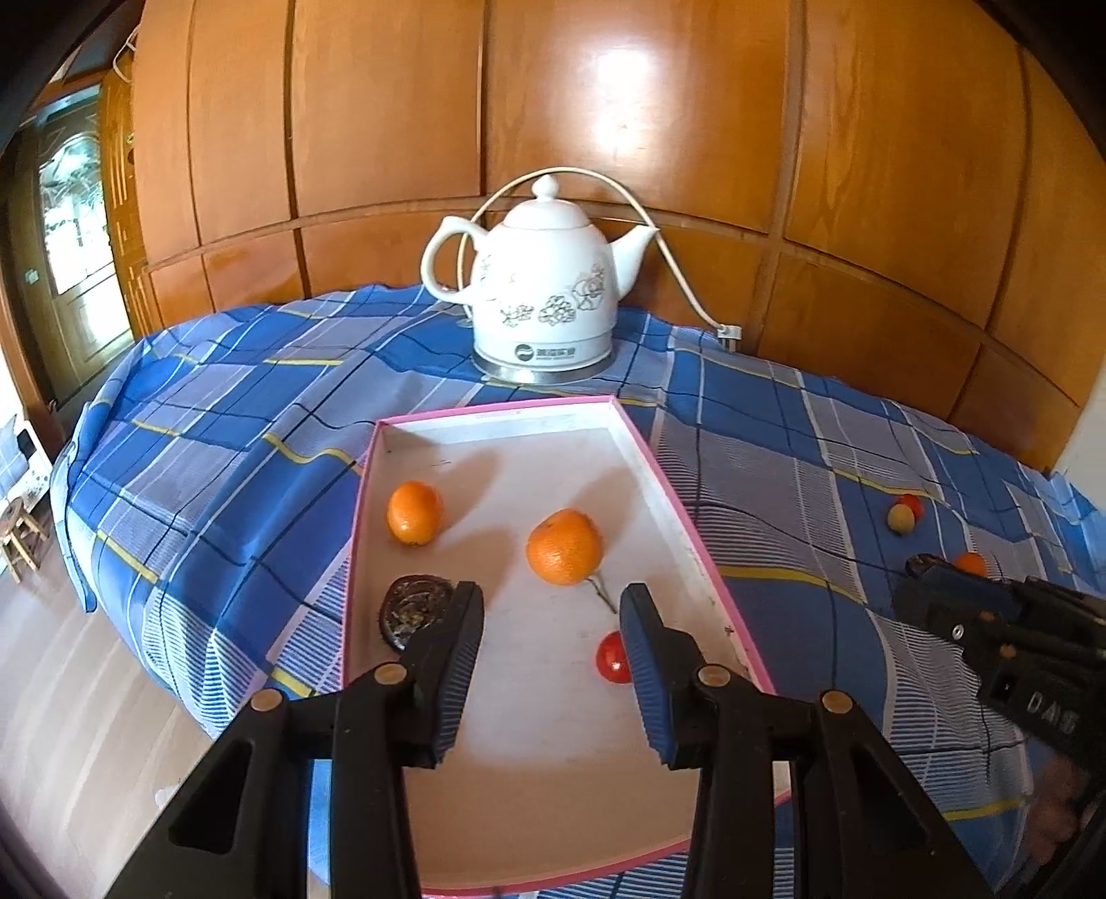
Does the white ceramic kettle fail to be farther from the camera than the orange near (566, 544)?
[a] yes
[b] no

b

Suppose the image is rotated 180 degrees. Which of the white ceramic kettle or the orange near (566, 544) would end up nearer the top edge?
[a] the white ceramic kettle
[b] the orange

b

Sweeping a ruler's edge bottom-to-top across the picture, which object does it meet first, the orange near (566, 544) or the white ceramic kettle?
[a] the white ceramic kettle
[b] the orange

b

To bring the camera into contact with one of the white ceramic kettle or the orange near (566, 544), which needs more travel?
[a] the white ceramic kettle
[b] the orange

a

